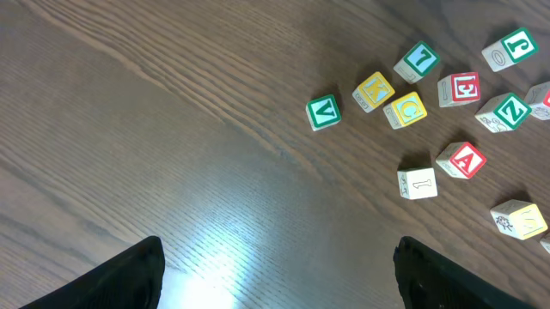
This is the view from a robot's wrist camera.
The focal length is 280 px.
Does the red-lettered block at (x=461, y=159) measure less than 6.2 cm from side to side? Yes.
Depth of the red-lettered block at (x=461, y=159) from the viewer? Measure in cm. I'd say 29.3 cm.
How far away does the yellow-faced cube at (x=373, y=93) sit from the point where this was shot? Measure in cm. Around 30.0 cm.
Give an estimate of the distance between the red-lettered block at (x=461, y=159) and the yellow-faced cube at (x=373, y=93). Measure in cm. It's about 11.6 cm.
